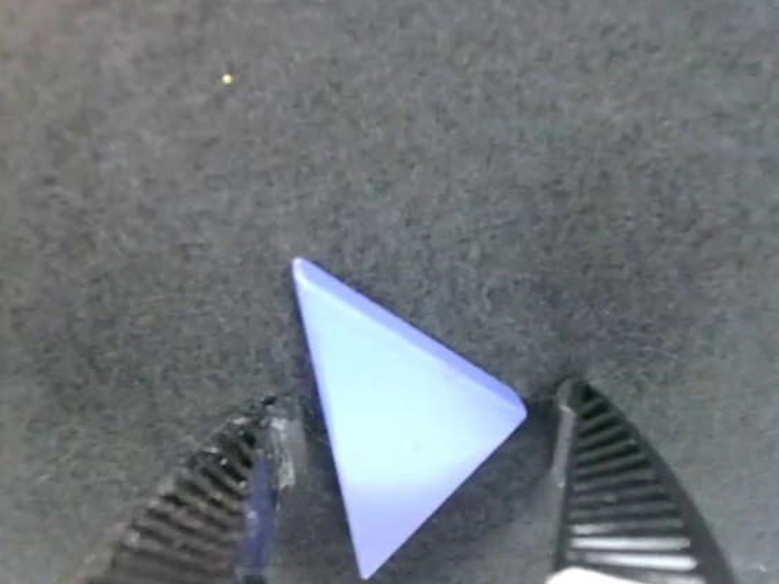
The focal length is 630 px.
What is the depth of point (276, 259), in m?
0.113
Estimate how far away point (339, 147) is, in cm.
10.5
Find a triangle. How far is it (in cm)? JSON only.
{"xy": [390, 398], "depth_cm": 12.2}
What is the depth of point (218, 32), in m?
0.095
